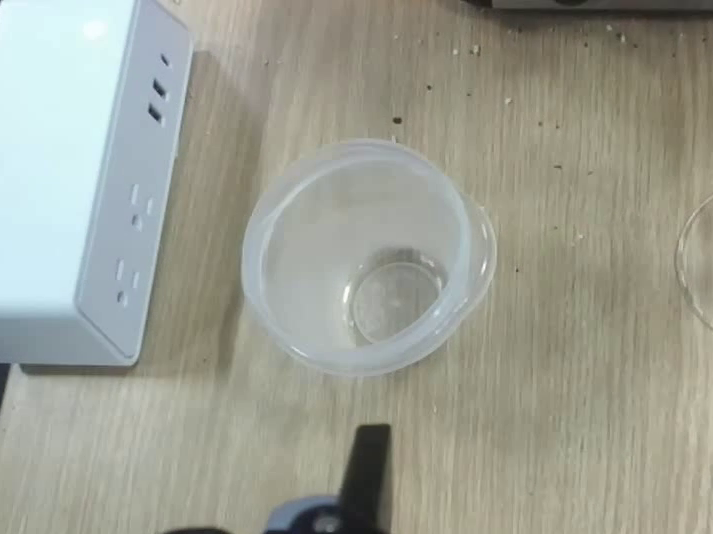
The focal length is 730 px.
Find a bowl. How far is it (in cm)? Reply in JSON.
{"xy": [365, 259], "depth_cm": 33.8}
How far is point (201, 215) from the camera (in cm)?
36.9
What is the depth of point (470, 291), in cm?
27.1
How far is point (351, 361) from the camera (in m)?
0.280
